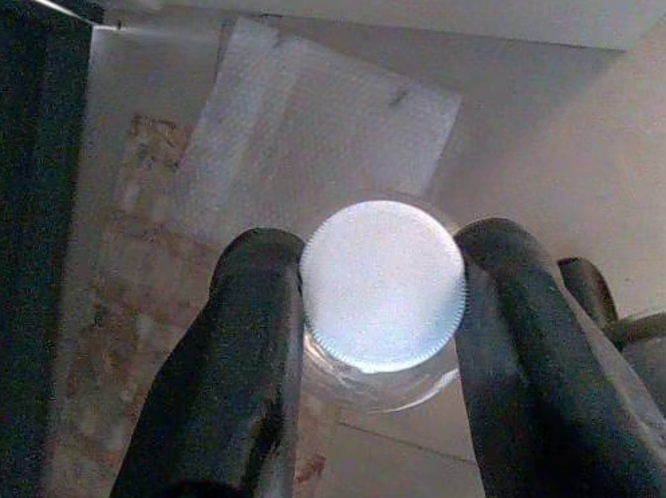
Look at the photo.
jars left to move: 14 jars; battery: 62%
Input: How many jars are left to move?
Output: There are 14 jars left to move.
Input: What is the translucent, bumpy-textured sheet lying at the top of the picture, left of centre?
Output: bubble wrap
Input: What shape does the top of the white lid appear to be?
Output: round
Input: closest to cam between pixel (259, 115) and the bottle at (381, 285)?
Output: bottle at (381, 285)
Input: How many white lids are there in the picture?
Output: one
